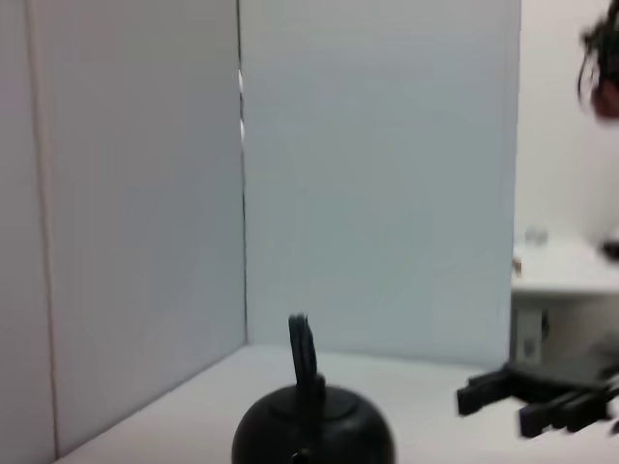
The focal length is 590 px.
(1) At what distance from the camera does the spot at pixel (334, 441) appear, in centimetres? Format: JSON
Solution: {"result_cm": 43.3}
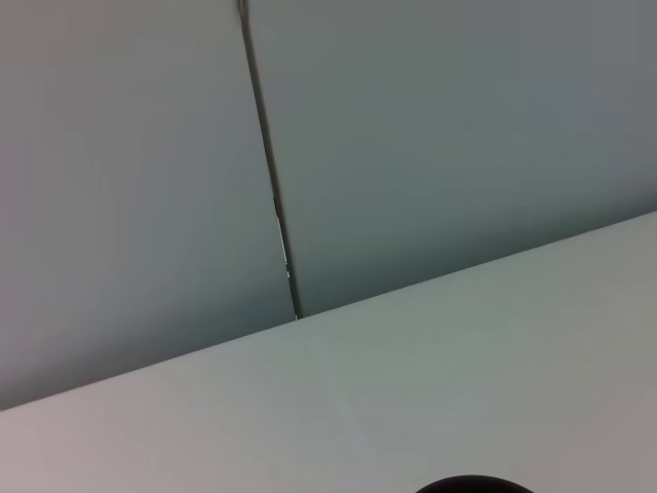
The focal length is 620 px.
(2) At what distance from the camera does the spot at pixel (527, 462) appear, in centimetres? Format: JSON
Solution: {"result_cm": 24.1}
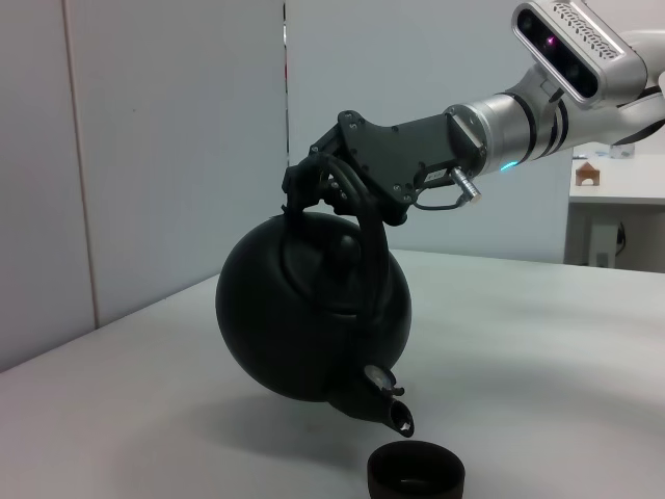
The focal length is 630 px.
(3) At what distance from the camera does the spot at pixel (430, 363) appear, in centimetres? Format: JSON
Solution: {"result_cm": 53.3}
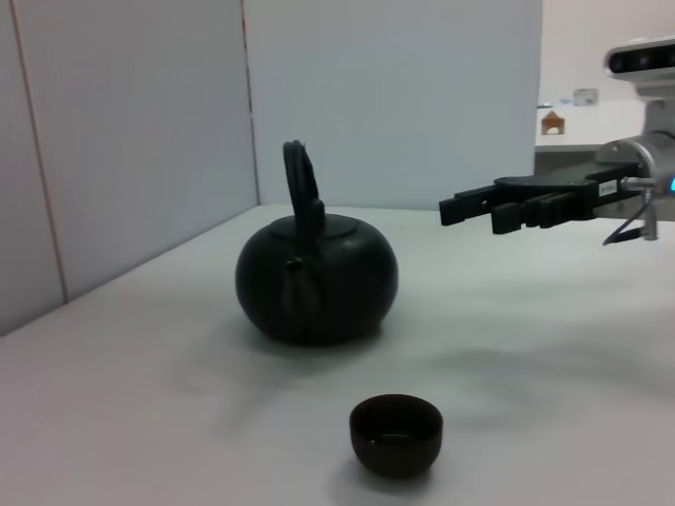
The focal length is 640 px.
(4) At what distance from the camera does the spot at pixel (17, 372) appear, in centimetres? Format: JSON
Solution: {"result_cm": 49.1}
